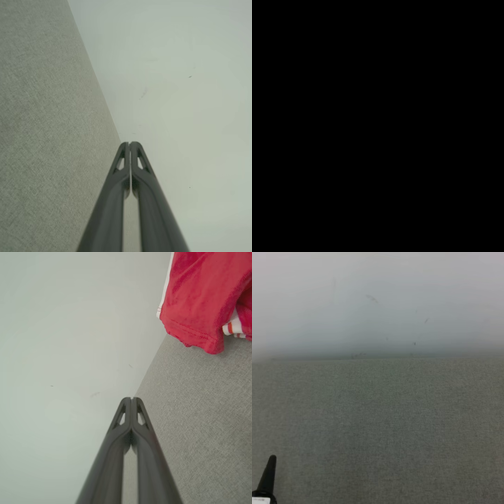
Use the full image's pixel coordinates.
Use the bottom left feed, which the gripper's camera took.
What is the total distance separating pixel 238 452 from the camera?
13.5 cm

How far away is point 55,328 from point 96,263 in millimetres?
236

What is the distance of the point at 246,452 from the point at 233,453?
0.040ft

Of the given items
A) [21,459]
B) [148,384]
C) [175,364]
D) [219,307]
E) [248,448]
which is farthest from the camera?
[21,459]

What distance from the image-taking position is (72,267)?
52.8 cm

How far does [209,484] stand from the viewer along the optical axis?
14.7 centimetres

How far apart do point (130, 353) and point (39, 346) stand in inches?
12.28

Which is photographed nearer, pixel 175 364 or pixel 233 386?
pixel 233 386

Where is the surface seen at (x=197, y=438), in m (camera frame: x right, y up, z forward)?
(0.078, -0.066, 0.179)

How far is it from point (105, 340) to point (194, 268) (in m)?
0.436

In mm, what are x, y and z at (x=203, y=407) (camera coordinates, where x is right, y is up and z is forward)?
(87, -34, 189)

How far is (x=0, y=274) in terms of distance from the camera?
52.6cm

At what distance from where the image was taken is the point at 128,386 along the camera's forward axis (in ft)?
2.228

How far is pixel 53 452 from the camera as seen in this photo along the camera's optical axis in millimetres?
789

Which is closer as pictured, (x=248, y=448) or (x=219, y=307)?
(x=248, y=448)

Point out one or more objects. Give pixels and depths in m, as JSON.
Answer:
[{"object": "garment", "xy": [218, 290], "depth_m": 0.160}]

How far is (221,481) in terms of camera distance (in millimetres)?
139

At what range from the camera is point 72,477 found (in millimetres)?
857
